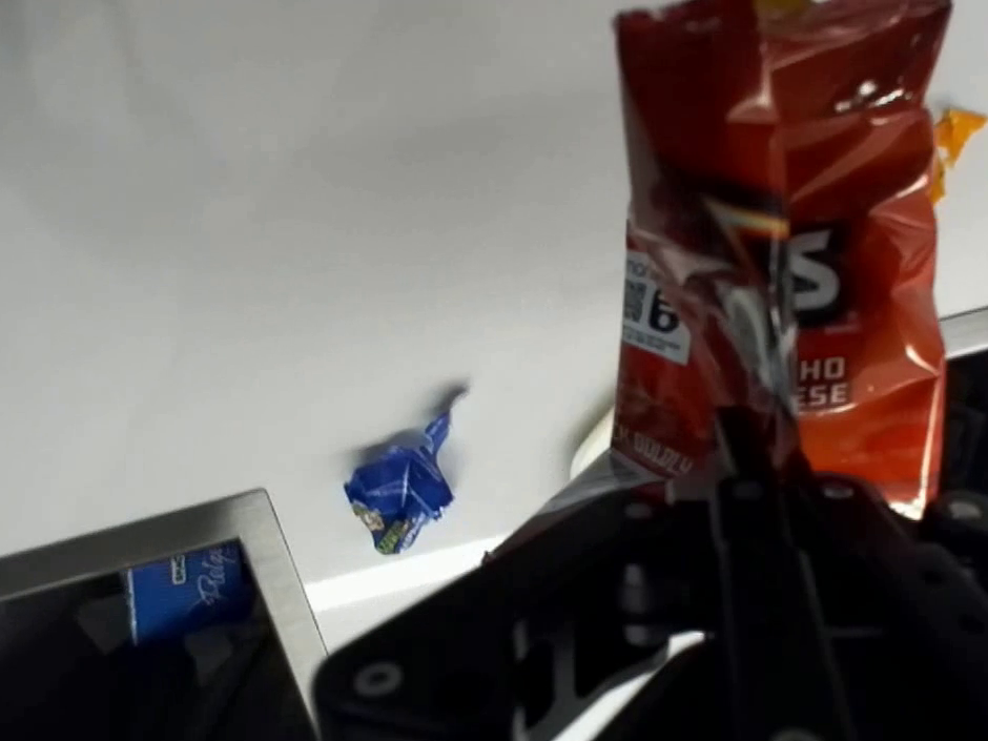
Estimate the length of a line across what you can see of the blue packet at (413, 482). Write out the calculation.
Real span ~ 3.5 cm
Opposite edges: (391, 447), (436, 519)
Apparent span = sqrt((436 - 391)**2 + (519 - 447)**2) = 85 px
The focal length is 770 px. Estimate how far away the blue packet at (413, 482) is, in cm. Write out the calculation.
Distance = focal length * real span / apparent span = 770 * 3.5 / 85 = 31.7 cm
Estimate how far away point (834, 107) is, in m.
0.145
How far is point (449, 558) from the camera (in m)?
0.331
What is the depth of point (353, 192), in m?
0.297
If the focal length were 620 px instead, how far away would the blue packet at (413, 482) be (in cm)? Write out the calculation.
Distance = focal length * real span / apparent span = 620 * 3.5 / 85 = 25.5 cm
